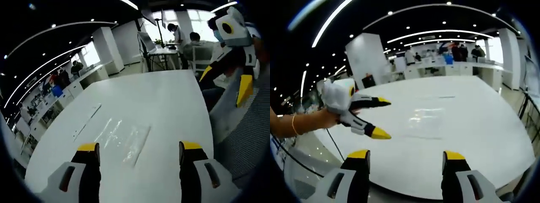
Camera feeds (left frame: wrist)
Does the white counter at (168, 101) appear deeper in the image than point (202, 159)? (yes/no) yes
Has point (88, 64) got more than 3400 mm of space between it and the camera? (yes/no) yes
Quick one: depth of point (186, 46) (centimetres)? 124.6 cm
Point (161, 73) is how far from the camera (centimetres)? 68.0 cm
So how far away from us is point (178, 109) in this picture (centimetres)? 33.5 cm
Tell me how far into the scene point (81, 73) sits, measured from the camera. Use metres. 3.275 m
